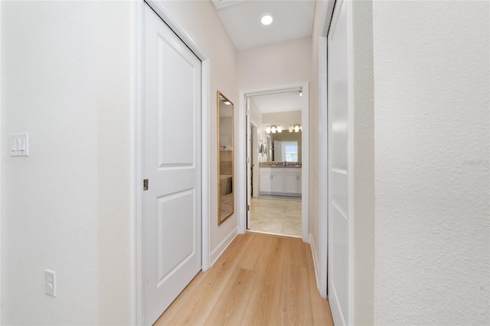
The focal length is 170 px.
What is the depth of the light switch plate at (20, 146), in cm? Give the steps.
Opposite edges: (19, 133), (19, 156)
Real span ≈ 12.0 cm
Span in pixels = 156 - 133 = 23 px
Distance from the camera = focal length × real span / span in pixels = 170 × 12.0 / 23 = 88.7 cm
